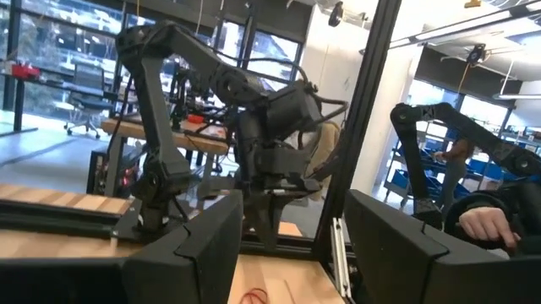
The spot at pixel (208, 225) and the spot at pixel (301, 163): which is further from the camera?
Answer:
The spot at pixel (301, 163)
I'd like the distance from the camera to the spot at pixel (288, 152). Answer in inches. No need to be exact.
Answer:
14 inches
Find the distance between the spot at pixel (352, 260) and the camera. Answer in inches. No need to be exact.
Answer:
25 inches
Guess how far the spot at pixel (256, 114) is from the lens. Answer in inches. No need to be exact.
Answer:
16 inches
Depth ordering question: the spot at pixel (479, 77) in front of the spot at pixel (21, 84) relative to the camera? Reply YES or NO.
Answer:
NO
